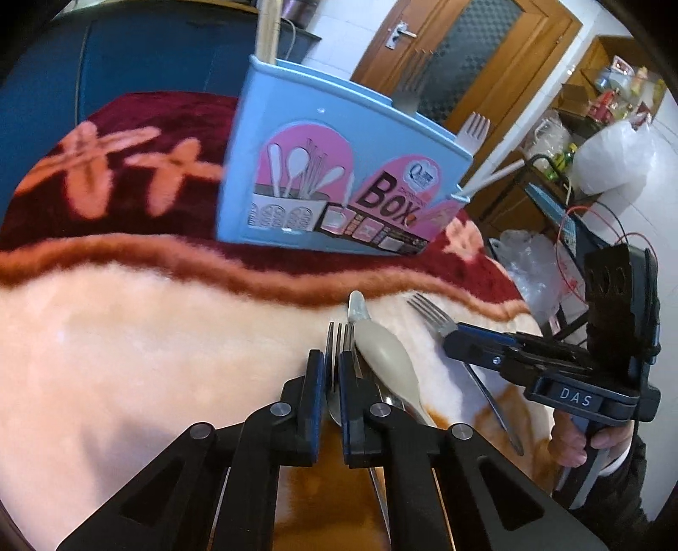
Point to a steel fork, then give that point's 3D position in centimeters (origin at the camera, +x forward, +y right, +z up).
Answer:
(336,339), at (13.6, 0.2, -2.6)

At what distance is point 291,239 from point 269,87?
0.318 feet

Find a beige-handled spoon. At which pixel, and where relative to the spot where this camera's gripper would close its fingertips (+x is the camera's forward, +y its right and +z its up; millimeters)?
[383,356], offset (-2, 26, 1)

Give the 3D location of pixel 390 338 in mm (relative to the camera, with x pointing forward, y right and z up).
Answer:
(137, 30, -26)

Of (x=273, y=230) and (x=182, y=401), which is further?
(x=273, y=230)

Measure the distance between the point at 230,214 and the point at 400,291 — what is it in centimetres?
12.8

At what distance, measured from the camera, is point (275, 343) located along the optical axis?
125 mm

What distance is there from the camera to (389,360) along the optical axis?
12.7 cm

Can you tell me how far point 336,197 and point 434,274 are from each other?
0.416 ft

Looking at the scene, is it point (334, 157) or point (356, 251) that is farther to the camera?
point (356, 251)

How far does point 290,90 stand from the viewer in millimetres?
88

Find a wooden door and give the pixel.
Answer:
[458, 51]

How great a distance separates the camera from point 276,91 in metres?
0.087

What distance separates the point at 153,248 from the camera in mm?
123

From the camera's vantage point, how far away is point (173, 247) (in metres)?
0.130

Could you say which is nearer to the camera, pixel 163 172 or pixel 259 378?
pixel 259 378

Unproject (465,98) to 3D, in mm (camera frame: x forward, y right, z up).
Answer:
(955, 686, 989)

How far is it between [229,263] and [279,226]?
1.49 inches

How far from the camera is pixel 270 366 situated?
11.8cm

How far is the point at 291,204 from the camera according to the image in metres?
0.143
